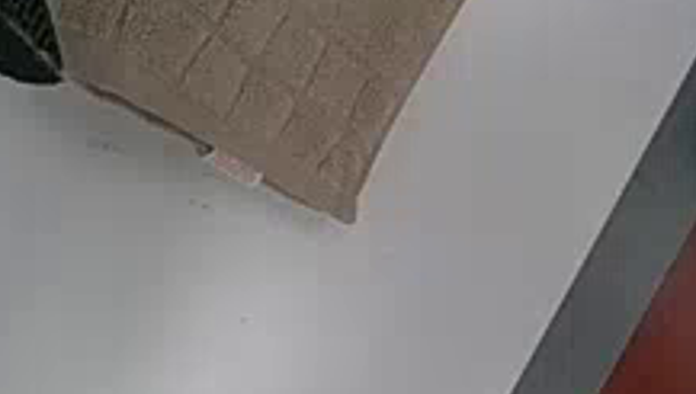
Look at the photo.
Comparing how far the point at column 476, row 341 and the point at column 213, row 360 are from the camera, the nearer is the point at column 213, row 360.
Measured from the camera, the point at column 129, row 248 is thirty centimetres away.
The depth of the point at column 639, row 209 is one hundred eighty-eight centimetres.
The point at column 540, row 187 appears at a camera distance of forty-four centimetres.
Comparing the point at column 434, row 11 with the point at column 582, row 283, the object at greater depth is the point at column 582, row 283.
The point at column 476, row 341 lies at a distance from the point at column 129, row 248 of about twenty-three centimetres.
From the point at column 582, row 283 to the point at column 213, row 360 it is one hundred sixty-four centimetres.
